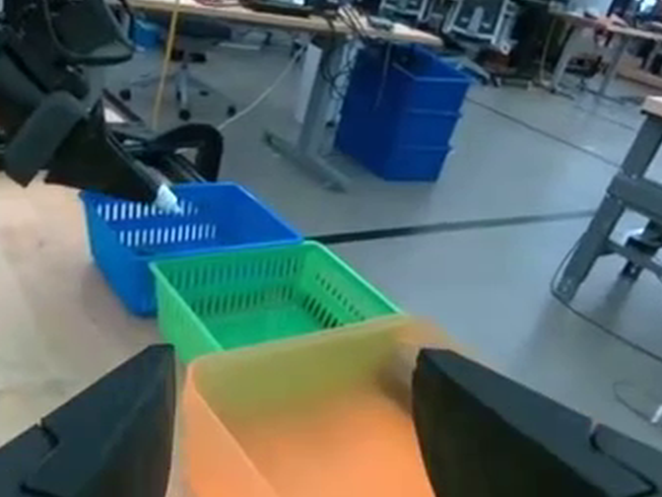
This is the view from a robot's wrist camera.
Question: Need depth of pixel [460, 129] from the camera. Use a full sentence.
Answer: From the viewpoint of this photo, pixel [460, 129] is 471.3 centimeters away.

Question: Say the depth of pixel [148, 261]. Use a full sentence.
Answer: Along the camera's viewing axis, pixel [148, 261] is 42.3 centimeters out.

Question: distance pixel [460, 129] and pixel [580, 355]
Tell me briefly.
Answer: Straight-line distance, pixel [460, 129] to pixel [580, 355]: 264.4 centimeters.

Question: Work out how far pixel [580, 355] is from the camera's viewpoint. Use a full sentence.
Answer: The z-distance from the camera to pixel [580, 355] is 236.5 centimeters.

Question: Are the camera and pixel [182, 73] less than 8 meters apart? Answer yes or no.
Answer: Yes.

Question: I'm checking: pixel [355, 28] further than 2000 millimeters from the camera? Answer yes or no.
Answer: Yes.

